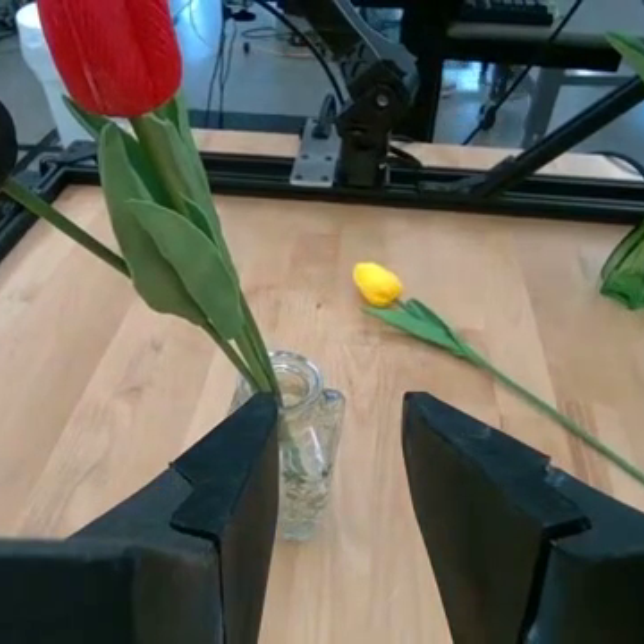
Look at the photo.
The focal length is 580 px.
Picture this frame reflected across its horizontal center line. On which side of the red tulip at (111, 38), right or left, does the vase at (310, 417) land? right
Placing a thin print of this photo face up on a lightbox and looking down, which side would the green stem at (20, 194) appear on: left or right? left
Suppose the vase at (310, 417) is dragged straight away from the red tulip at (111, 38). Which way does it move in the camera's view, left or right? right
